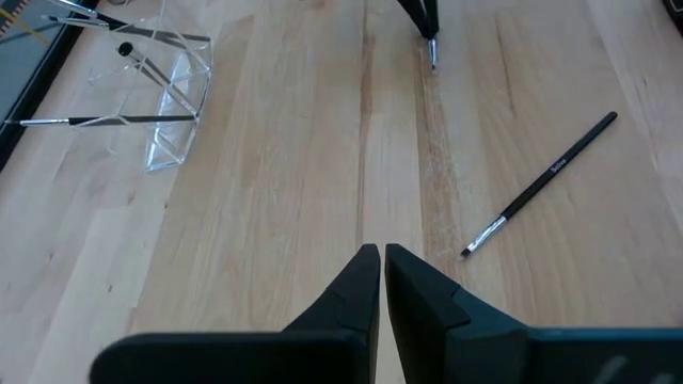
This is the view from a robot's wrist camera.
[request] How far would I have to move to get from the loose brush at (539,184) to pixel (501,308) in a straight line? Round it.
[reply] 8 centimetres
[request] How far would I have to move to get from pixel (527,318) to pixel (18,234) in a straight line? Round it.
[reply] 49 centimetres
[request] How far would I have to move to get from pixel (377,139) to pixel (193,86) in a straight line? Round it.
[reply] 24 centimetres
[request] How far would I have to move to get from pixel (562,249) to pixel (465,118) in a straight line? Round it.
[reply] 11 centimetres
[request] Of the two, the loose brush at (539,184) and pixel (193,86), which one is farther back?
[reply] Pixel (193,86)
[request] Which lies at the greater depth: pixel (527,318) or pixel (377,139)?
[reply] Pixel (377,139)
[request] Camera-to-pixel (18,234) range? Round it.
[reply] 37 centimetres
